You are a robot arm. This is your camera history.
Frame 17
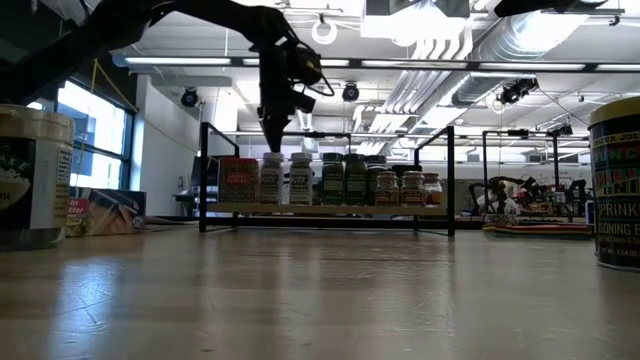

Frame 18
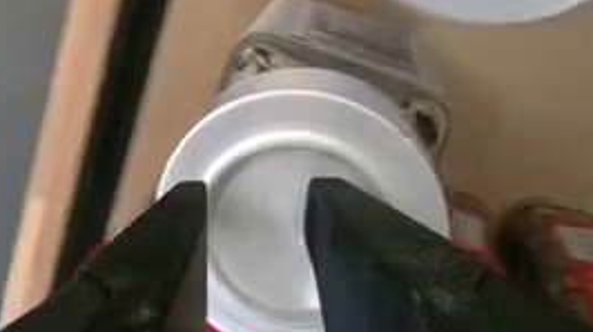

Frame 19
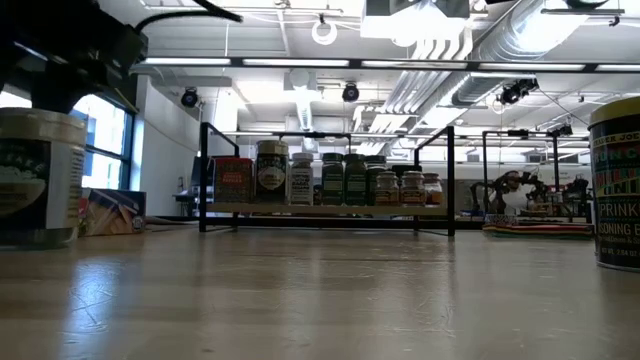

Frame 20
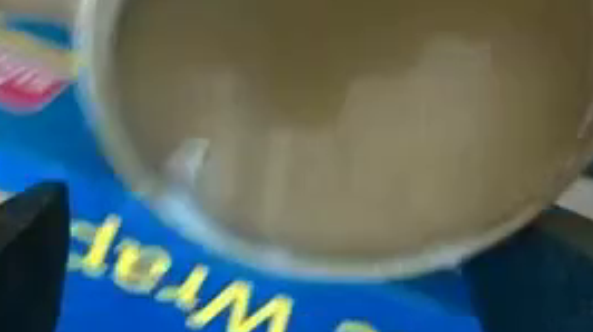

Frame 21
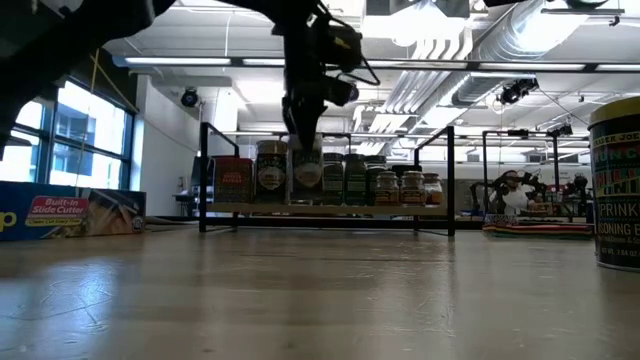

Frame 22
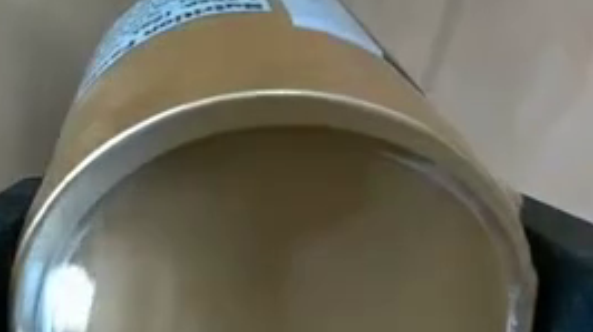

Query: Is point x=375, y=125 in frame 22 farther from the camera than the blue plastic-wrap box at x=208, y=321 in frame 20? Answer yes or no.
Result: No.
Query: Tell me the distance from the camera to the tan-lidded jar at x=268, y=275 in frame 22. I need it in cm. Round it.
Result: 8 cm.
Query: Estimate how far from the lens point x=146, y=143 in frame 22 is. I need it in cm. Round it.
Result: 7 cm.
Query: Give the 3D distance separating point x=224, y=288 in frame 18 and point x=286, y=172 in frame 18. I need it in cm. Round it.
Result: 2 cm.
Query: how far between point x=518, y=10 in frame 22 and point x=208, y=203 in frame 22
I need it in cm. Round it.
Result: 18 cm.
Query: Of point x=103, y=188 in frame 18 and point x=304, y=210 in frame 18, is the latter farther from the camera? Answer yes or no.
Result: No.
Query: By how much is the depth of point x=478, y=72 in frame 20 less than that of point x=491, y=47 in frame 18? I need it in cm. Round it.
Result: 11 cm.
